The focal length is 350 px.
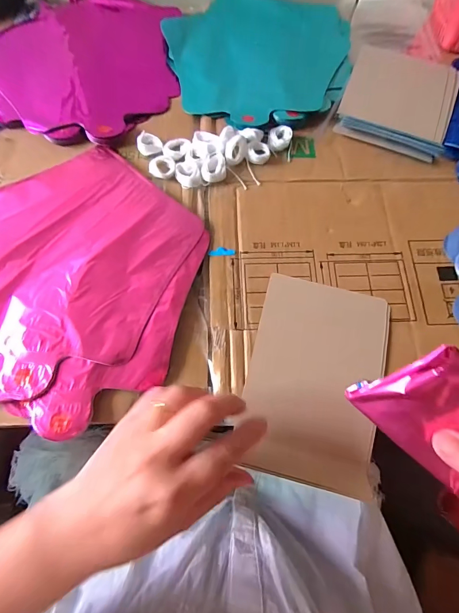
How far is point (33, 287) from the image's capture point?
319mm

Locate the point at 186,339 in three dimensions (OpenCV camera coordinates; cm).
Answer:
(-3.9, 3.0, 31.8)

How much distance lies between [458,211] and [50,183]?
43.1cm

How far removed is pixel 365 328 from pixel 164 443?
0.209 metres

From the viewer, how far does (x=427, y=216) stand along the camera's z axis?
0.365m

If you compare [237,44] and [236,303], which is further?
[237,44]

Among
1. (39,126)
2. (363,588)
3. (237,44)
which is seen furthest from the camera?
(237,44)

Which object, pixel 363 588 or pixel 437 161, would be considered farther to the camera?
pixel 437 161

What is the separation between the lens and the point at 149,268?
0.331m

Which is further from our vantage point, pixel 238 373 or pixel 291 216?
pixel 291 216

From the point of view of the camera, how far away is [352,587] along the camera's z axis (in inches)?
13.70

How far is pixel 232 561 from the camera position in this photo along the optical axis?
1.057 feet

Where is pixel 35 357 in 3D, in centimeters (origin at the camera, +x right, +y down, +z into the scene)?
(-16.3, 4.3, 29.0)

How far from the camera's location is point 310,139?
0.399 meters

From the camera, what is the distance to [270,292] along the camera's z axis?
32.7 cm

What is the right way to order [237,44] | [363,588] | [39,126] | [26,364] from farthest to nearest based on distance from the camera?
[237,44] → [39,126] → [363,588] → [26,364]

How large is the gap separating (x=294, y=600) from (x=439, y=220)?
378mm

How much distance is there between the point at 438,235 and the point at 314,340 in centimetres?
17.8

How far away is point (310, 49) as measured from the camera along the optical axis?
464mm

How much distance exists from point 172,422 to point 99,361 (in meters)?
0.115

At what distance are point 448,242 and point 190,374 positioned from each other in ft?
0.957

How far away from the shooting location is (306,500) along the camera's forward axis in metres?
0.433

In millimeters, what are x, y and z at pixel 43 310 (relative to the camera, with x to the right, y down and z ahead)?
(-166, 4, 309)
